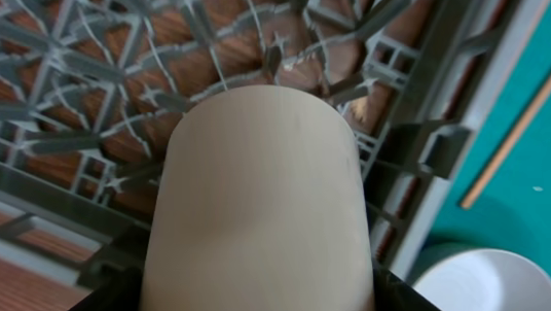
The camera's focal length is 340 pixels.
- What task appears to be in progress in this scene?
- Moving a cup at a rack
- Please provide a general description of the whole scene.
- A smooth, pale, rounded object fills the lower centre of the view, in front of a grey plastic rack or basket with a lattice base. A brown, wood-like surface is visible through and beside the lattice. To the right, a white rounded vessel and a thin brown stick appear against a teal surface.
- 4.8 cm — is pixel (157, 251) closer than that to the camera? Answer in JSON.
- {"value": false}
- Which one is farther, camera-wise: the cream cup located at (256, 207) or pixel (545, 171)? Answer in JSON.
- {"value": "pixel (545, 171)"}
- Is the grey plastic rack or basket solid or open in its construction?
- It has an open lattice construction, with gaps through which the surface beneath is visible.
